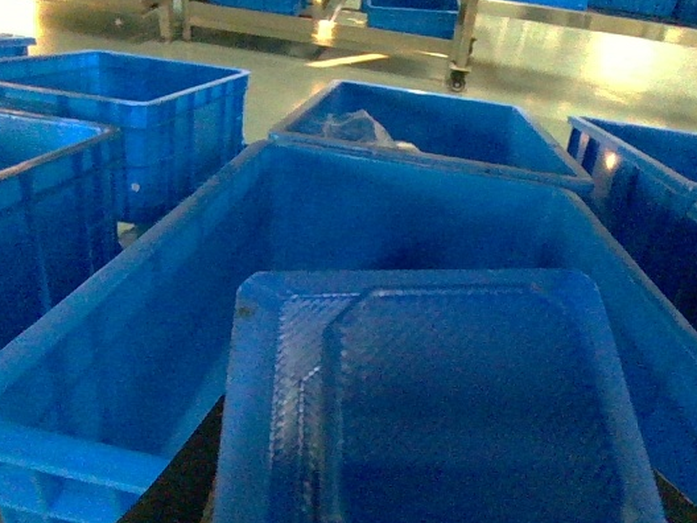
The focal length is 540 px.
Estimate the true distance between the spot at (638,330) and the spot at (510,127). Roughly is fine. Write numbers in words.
twenty-seven inches

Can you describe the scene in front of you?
I'm looking over several blue open-topped bins standing on a floor, with a smooth blue item with rounded corners held close to my camera. Behind the bins there is a metal frame on a caster wheel, with more blue containers around it.

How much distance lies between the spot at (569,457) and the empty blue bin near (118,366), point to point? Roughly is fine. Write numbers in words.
ten inches

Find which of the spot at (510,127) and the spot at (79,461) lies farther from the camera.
the spot at (510,127)

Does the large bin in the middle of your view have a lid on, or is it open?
The large bin in the middle is open at the top.

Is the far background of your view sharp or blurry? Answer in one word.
Blurry

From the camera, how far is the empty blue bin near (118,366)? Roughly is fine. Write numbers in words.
eleven inches

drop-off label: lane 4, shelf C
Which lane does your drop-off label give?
The label gives lane 4.

